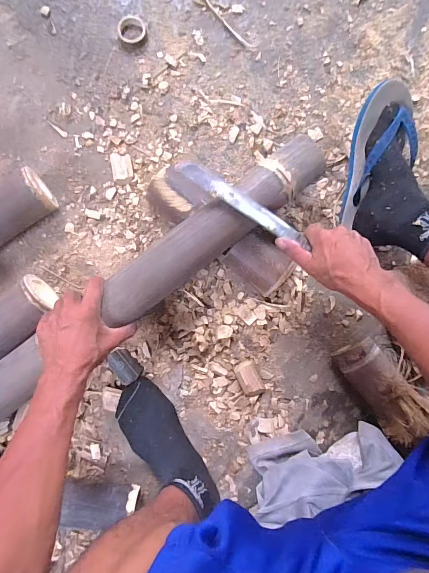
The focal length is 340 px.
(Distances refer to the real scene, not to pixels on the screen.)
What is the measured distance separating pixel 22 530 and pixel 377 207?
61.5 cm

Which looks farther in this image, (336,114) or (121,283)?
(336,114)

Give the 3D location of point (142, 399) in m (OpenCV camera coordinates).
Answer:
(-0.122, 0.192, 0.572)

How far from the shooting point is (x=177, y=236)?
1.668ft

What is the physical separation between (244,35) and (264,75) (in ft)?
0.282

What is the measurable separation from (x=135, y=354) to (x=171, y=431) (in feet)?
0.481

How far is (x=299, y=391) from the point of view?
603mm

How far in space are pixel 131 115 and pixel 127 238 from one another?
235 mm

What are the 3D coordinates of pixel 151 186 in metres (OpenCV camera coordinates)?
(-0.109, -0.172, 0.578)

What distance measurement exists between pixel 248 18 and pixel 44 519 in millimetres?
834

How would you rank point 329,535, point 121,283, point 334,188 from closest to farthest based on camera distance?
point 329,535 → point 121,283 → point 334,188

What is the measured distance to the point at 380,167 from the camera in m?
0.541

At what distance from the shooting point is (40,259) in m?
0.619

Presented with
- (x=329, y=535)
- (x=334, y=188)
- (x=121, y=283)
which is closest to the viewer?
(x=329, y=535)

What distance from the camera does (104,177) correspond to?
63.5 centimetres

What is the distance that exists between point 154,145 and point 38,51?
28.7 centimetres

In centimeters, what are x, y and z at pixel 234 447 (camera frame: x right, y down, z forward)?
(3.5, 28.7, 59.8)

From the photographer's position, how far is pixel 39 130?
0.632 m

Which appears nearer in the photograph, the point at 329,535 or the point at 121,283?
the point at 329,535

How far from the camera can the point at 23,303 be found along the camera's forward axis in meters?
0.521

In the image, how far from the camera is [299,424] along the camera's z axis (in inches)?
23.50

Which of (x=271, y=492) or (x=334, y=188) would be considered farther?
(x=334, y=188)

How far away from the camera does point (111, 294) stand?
1.603 feet
